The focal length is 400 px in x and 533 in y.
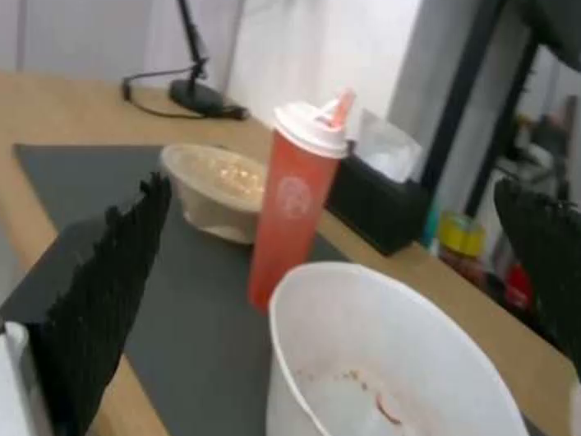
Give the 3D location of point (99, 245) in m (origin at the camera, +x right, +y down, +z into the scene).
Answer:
(-0.043, 0.005, 0.092)

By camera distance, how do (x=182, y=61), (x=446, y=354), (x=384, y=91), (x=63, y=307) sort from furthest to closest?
(x=182, y=61), (x=384, y=91), (x=446, y=354), (x=63, y=307)

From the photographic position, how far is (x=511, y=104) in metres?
1.291

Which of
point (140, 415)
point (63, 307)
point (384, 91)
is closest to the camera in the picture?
point (63, 307)

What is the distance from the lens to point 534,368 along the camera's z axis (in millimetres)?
612

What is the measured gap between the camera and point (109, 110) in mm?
832

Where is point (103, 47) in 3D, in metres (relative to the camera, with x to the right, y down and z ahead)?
(-0.609, -0.418, 1.293)

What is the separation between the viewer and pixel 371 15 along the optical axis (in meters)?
0.890

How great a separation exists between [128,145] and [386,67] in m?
0.554

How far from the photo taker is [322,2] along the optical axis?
3.203 feet

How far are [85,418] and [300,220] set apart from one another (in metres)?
0.380

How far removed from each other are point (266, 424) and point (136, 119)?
639mm

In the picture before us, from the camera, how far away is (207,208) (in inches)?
21.82

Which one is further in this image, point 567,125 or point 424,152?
point 567,125

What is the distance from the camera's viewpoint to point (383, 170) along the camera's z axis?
2.563 ft

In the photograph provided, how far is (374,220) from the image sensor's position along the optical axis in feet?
2.468

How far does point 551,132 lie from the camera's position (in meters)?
2.094

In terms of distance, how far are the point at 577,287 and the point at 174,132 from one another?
0.836 meters

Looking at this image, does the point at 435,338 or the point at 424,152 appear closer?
the point at 435,338

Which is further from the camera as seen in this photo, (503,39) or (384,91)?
(503,39)

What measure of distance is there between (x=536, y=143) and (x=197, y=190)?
6.896 ft

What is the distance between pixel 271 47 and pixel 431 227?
1.889ft

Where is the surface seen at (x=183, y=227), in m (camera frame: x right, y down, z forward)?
(-0.158, 0.009, 0.598)
